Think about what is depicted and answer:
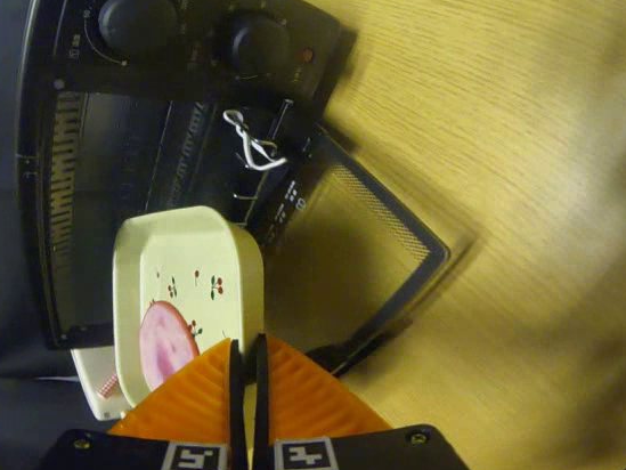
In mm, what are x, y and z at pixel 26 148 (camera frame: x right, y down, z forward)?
(-136, -44, 130)

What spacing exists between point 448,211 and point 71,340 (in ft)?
0.969

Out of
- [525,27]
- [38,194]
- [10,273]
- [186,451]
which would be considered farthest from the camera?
[10,273]

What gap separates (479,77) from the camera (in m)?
0.149

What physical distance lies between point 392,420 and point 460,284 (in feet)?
0.383

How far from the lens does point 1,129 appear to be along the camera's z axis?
30.7cm

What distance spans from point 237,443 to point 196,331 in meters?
0.099

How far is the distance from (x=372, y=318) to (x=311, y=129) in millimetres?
116

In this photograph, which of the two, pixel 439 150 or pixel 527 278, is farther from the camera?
pixel 439 150

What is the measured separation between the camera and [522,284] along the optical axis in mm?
150

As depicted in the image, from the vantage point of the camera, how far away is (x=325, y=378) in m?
0.115

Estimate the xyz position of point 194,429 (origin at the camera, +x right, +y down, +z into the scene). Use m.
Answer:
(-0.028, 0.061, 0.082)

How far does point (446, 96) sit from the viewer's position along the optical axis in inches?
6.49

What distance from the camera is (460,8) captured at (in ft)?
0.470

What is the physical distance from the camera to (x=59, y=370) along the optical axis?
2.252 ft

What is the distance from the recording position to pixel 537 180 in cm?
14.0

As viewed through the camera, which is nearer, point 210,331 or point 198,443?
point 198,443

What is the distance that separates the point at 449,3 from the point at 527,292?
166 millimetres

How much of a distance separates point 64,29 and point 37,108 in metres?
0.045

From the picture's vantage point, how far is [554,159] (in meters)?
0.132

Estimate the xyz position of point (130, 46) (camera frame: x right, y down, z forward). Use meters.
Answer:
(-0.073, -0.088, 0.117)

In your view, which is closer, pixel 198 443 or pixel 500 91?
pixel 198 443

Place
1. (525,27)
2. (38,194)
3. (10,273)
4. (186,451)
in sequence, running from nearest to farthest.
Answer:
(186,451), (525,27), (38,194), (10,273)
